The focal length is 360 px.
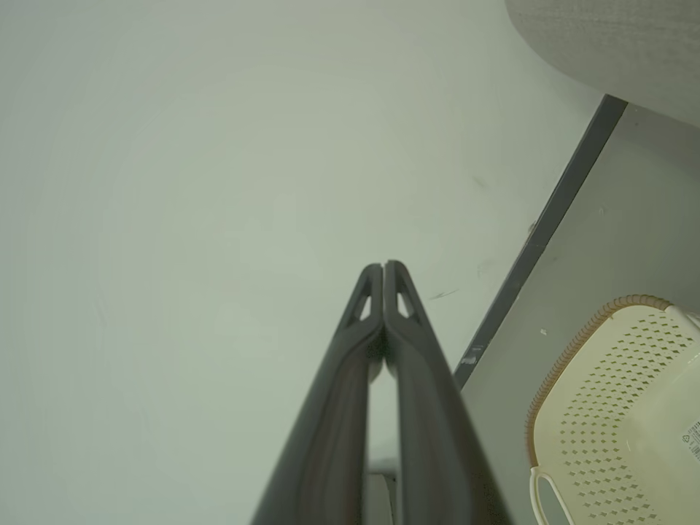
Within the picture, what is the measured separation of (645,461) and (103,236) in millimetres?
794

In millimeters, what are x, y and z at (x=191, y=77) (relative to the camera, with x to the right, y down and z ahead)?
(-191, -224, 442)

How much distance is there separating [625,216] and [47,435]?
998mm

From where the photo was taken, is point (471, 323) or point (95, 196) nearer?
point (95, 196)

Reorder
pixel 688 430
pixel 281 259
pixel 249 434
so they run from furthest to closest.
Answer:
pixel 249 434
pixel 281 259
pixel 688 430

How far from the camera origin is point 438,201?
608 millimetres

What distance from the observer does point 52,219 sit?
524 millimetres

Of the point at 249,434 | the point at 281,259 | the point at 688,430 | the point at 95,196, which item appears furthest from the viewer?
the point at 249,434

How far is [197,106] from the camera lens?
46.4 centimetres

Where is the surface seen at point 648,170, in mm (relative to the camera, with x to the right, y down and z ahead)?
(383, -119, 442)

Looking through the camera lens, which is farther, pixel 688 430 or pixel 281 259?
pixel 281 259

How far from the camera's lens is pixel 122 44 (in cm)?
40.9

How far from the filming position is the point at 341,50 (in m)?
0.444

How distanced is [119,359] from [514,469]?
0.740 meters

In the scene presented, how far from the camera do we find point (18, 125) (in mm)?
439

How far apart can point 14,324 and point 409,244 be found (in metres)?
0.663

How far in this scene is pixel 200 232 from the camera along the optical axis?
1.919ft

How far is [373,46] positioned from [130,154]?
13.67 inches

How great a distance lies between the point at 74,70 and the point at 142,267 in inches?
11.48

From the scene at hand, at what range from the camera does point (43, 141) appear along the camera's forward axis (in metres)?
0.457

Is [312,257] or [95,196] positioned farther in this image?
[312,257]

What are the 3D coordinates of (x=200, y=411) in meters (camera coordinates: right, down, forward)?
(-0.291, 0.291, 0.721)

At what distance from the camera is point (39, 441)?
2.130ft
